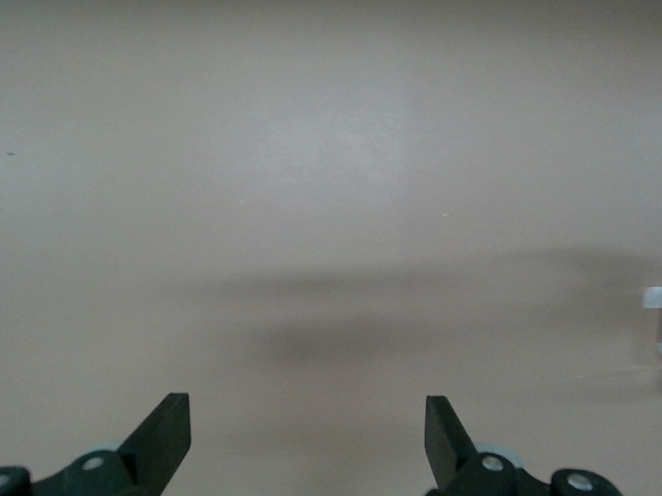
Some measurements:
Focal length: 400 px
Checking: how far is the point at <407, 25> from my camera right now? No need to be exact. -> Approx. 51 cm.
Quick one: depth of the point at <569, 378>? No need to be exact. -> Approx. 57 cm.
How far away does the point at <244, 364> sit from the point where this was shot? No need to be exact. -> Approx. 57 cm.
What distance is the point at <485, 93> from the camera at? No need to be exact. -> Approx. 52 cm.
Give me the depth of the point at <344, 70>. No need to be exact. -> Approx. 52 cm.
